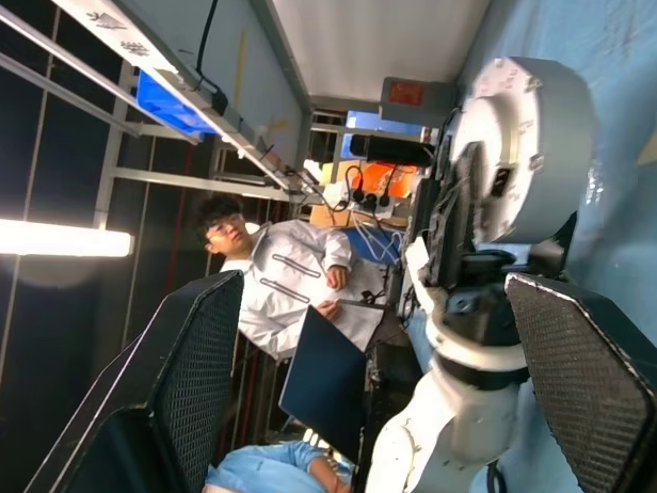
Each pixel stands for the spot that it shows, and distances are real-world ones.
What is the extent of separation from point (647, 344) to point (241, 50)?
775 mm

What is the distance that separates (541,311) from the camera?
0.089 metres

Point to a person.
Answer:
(283,276)

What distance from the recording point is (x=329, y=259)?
4.691 feet

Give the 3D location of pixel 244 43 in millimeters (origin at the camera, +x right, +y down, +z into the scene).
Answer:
(-148, -360, 740)

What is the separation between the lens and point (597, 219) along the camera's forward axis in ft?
0.829

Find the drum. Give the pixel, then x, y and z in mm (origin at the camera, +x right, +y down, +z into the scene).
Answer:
(529, 148), at (82, -40, 171)

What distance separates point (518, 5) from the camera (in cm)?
52.6

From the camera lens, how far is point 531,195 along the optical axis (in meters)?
0.175

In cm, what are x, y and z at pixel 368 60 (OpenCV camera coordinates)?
(9.7, -45.0, 101.4)

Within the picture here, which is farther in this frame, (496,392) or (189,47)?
(189,47)

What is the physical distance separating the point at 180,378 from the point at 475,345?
0.188 m

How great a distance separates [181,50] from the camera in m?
0.500

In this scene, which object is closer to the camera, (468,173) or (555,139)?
(555,139)

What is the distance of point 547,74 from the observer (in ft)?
0.570

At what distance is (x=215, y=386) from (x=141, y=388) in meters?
0.025

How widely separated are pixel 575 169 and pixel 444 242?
2.65 inches

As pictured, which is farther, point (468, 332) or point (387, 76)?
point (387, 76)

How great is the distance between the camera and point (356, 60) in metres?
1.020
